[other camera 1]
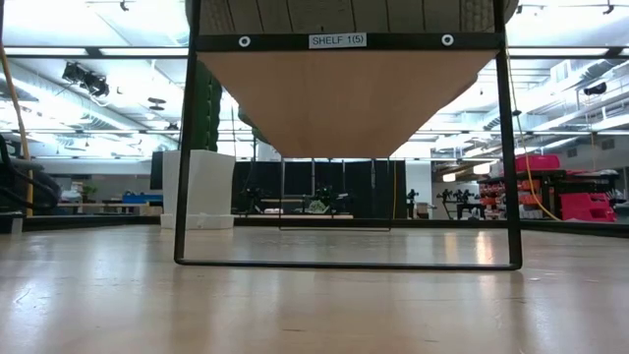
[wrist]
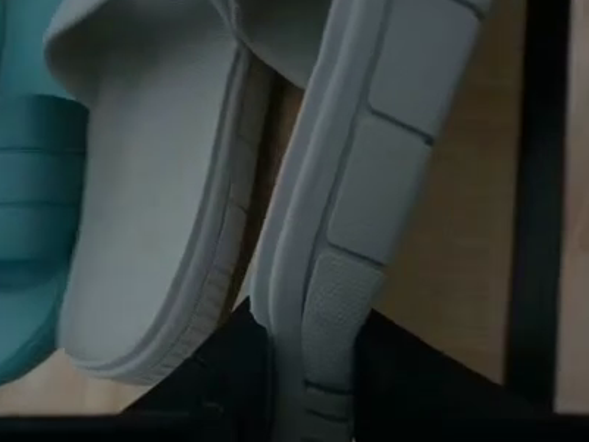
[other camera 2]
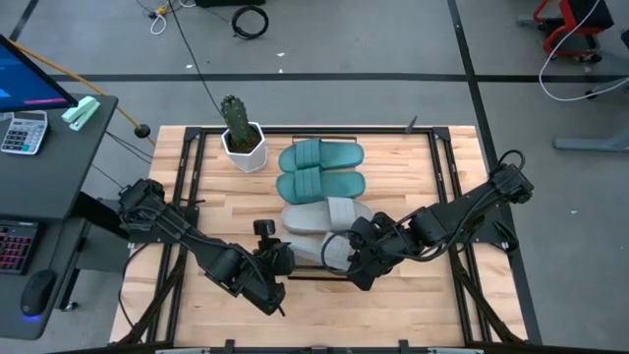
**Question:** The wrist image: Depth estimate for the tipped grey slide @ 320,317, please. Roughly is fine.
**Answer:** Roughly 83 millimeters from the viewpoint.

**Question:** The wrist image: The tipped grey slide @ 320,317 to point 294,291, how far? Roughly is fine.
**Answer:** The distance is about 7 millimeters.

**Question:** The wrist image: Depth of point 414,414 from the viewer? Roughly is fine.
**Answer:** I'd estimate 63 millimeters.

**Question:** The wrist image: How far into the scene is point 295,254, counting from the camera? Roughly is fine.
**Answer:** The camera is 81 millimeters from point 295,254.

